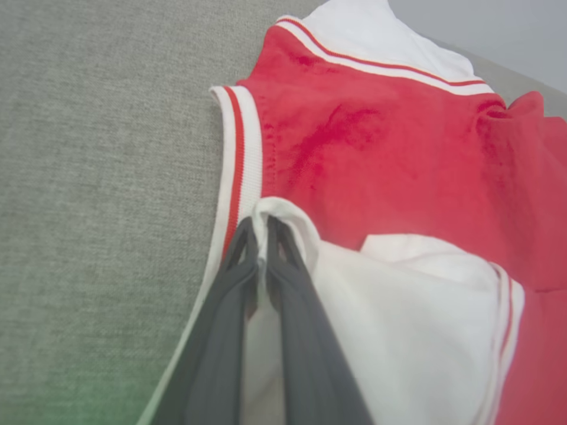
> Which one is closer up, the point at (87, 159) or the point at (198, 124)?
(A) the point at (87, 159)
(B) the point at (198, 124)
A
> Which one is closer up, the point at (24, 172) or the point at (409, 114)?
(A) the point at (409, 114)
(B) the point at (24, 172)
B
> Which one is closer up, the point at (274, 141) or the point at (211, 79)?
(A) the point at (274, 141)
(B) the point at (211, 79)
A
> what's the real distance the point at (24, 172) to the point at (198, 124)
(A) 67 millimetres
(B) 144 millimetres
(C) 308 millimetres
A
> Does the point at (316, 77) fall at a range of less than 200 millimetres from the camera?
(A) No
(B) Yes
B
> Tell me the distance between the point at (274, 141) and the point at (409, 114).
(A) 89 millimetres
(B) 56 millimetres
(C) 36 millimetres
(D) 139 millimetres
A
